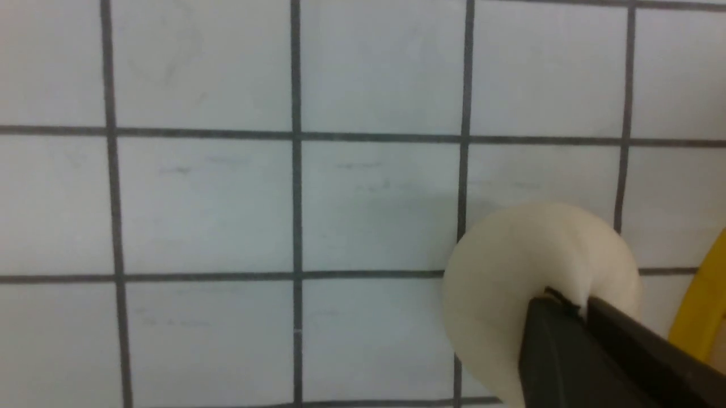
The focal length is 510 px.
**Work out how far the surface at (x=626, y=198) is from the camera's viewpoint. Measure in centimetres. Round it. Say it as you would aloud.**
Sixteen centimetres

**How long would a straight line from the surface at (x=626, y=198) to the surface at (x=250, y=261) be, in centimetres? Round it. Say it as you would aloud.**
Eleven centimetres

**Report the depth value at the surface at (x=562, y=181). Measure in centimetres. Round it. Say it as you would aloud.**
Fifteen centimetres

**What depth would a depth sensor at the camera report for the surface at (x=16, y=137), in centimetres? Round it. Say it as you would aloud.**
Thirteen centimetres

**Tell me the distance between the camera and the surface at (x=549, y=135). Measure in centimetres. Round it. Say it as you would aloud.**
Fifteen centimetres

